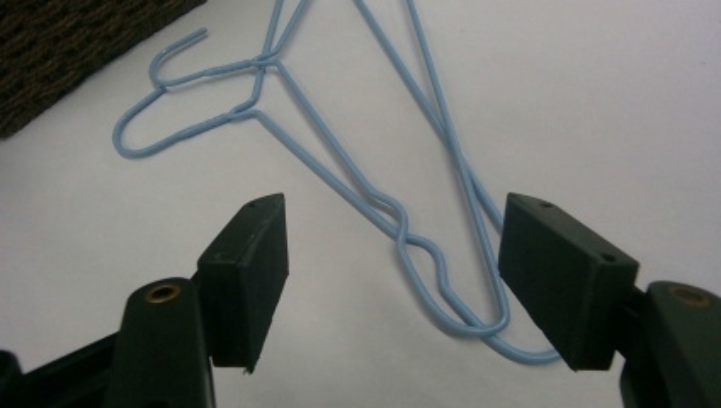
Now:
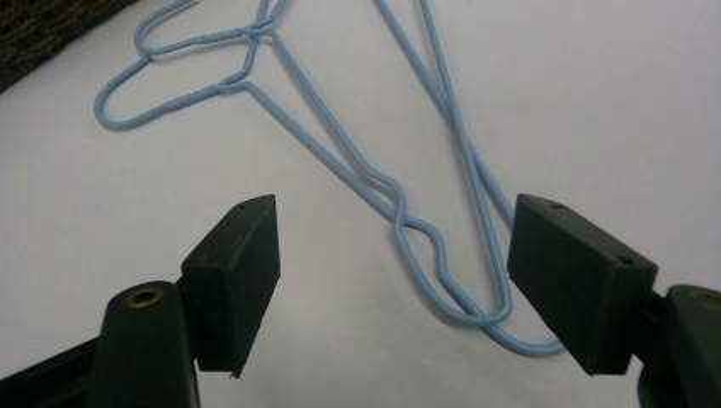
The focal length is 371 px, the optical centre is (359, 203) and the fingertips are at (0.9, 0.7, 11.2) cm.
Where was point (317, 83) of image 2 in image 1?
[321, 109]
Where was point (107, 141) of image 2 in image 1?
[125, 169]
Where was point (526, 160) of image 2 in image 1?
[519, 177]
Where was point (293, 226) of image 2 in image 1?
[301, 245]
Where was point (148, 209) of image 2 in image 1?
[165, 232]
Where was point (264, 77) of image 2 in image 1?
[271, 104]
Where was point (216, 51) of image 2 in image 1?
[226, 81]
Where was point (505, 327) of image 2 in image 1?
[504, 336]
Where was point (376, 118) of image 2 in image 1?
[377, 141]
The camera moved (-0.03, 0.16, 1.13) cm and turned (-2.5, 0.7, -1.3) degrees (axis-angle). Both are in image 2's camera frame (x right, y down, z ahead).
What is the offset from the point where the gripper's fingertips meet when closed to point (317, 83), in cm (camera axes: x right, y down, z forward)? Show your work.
Match in image 1: (321, 109)
Lens distortion: small
Without the rotation = (321, 109) rotated by (2.5, -0.7, 1.3) degrees = (318, 91)
Shift in y = 91 - 83 = 8 px, too small to triangulate
Estimated depth ≈ 22.3 cm
Right of the camera = (x - centre x) * depth / focal length = (317 - 359) * 22.3 / 371 = -2.5 cm
Down from the camera = (y - centre y) * depth / focal length = (83 - 203) * 22.3 / 371 = -7.2 cm
Offset = (right, down, depth) - fingertips = (-2.5, -7.2, 22.3) - (0.9, 0.7, 11.2) = (-3.4, -7.9, 11.1) cm
Between the fingers? no
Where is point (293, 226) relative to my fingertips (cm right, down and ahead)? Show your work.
Match in image 1: (301, 245)
Lens distortion: small
Without the rotation = (301, 245) rotated by (2.5, -0.7, 1.3) degrees = (296, 227)
Shift in x = 296 - 293 = 3 px, too small to triangulate
Estimated depth ≈ 18.5 cm
Right of the camera = (x - centre x) * depth / focal length = (293 - 359) * 18.5 / 371 = -3.3 cm
Down from the camera = (y - centre y) * depth / focal length = (226 - 203) * 18.5 / 371 = 1.1 cm
Offset = (right, down, depth) - fingertips = (-3.3, 1.1, 18.5) - (0.9, 0.7, 11.2) = (-4.2, 0.4, 7.3) cm
Between the fingers? no
